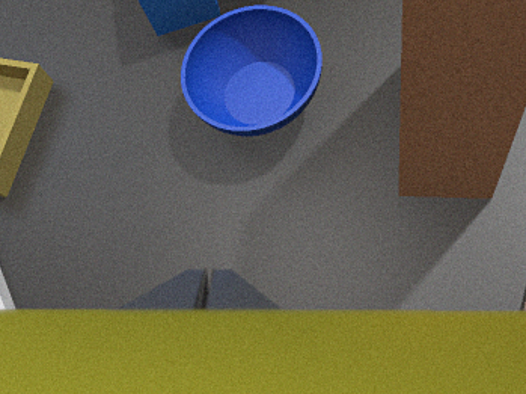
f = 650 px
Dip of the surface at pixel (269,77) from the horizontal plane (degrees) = 0
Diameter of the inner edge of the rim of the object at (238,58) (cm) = 7.7
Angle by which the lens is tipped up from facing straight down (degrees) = 25
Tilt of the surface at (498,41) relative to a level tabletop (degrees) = 90
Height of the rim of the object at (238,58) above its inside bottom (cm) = 2.8
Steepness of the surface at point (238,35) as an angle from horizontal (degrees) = 60
